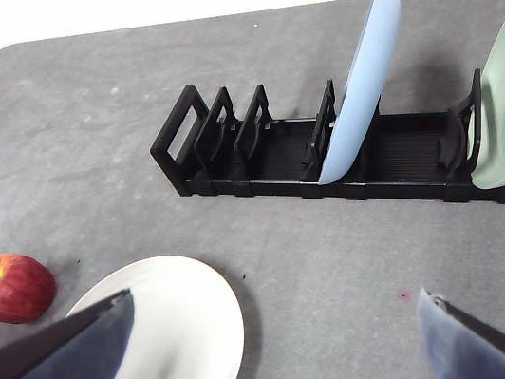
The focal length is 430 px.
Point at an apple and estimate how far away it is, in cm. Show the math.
Position in the image: (12, 287)
Endpoints: (4, 322), (26, 256)
Size in the image = sqrt((26 - 4)**2 + (322 - 256)**2) = 70 px
True size ~ 7.0 cm
Distance from the camera = focal length * true size / size in the image = 430 * 7.0 / 70 = 43.0 cm
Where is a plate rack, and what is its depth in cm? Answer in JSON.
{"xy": [287, 163], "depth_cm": 50.8}
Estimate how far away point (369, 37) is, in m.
0.317
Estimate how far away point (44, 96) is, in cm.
76.9
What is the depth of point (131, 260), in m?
0.491
